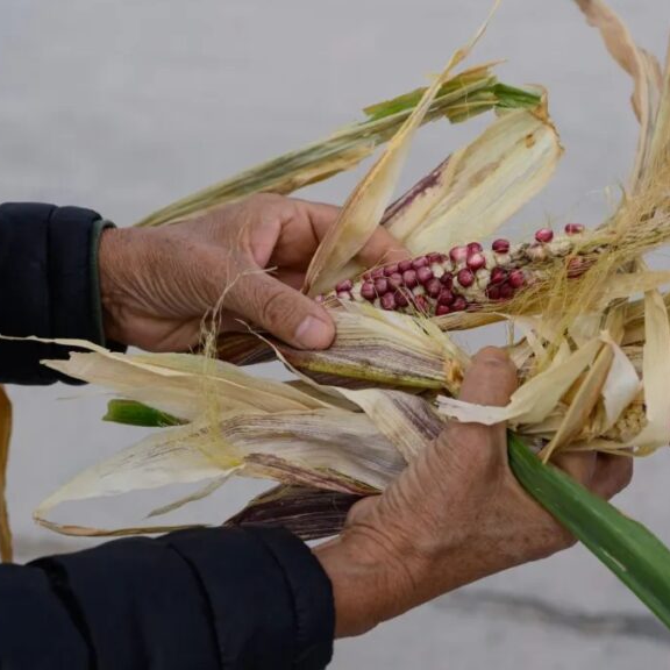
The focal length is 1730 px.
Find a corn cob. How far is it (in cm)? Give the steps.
Location: (465, 276)
Edges: (318, 299), (591, 258)
Size in pixels = sqrt((591 - 318)^2 + (299 - 258)^2) = 276 px
Actual size: about 12.6 cm
Depth = focal length * actual size / size in pixels = 1730 * 12.6 / 276 = 79.0 cm
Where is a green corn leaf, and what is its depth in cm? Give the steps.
Location: (356, 143)
Edges: (139, 222), (539, 90)
Size in pixels = sqrt((539 - 139)^2 + (222 - 90)^2) = 421 px
Actual size: about 21.4 cm
Depth = focal length * actual size / size in pixels = 1730 * 21.4 / 421 = 87.9 cm
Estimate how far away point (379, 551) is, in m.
0.735
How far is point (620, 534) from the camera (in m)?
0.698
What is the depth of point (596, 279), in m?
0.763
